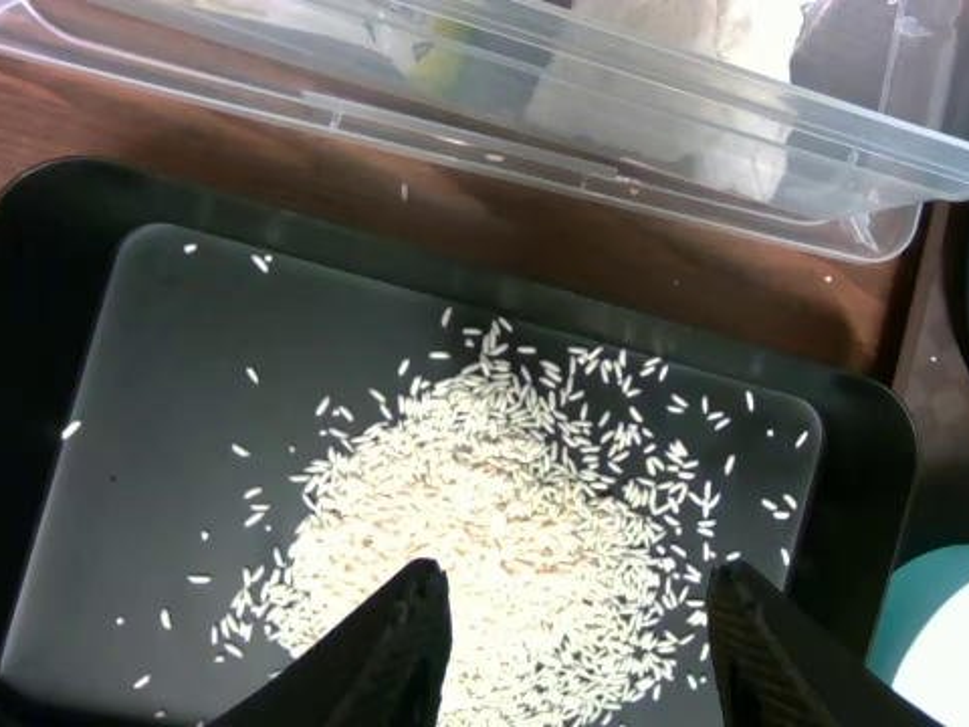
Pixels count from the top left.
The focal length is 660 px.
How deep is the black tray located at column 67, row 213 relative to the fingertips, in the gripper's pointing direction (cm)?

11.2 cm

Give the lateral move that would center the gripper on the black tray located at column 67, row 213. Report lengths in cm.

left 14.3 cm

